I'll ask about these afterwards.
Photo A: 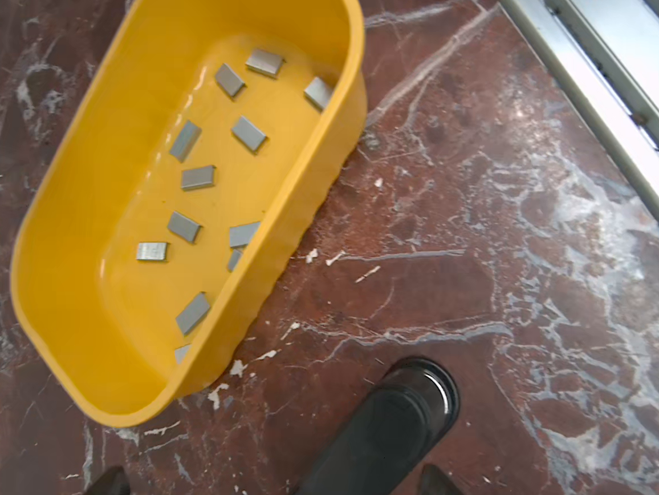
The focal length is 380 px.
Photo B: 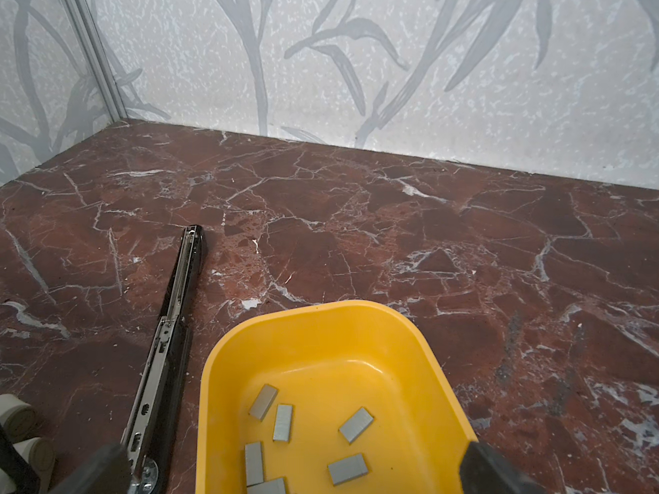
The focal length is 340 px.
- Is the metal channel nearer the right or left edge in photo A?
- Right
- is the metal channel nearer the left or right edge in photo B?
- Left
